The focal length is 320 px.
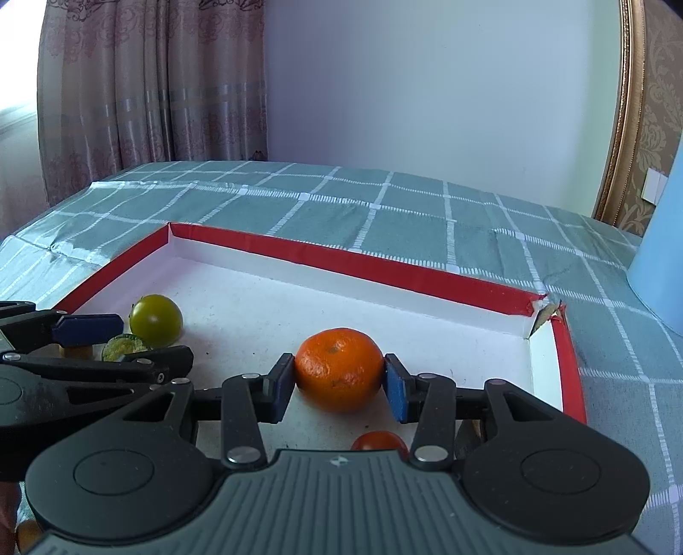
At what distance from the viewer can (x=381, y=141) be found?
100.2 cm

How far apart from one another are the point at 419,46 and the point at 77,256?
1.019 meters

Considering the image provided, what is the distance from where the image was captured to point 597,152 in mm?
631

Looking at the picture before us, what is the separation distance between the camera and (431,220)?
362mm

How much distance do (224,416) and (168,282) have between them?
212 millimetres

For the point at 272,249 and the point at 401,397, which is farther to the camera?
the point at 272,249

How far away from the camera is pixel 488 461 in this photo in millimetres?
51

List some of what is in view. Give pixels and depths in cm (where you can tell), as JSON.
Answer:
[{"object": "red tomato", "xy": [379, 441], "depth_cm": 12.4}, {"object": "blue cylinder", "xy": [660, 265]}]

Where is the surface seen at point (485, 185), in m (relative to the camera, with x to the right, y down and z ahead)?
(0.464, -0.315, 0.895)

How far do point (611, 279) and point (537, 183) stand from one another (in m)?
0.659

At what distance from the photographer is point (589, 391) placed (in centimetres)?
16.1

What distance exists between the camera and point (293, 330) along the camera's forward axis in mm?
206

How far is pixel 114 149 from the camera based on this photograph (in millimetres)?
704

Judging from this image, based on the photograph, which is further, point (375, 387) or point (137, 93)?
point (137, 93)

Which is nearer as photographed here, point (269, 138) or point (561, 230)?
point (561, 230)

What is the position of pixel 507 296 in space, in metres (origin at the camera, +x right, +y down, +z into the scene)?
(0.115, 0.007, 0.197)

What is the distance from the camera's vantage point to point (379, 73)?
2.868 ft

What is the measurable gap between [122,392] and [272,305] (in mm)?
137
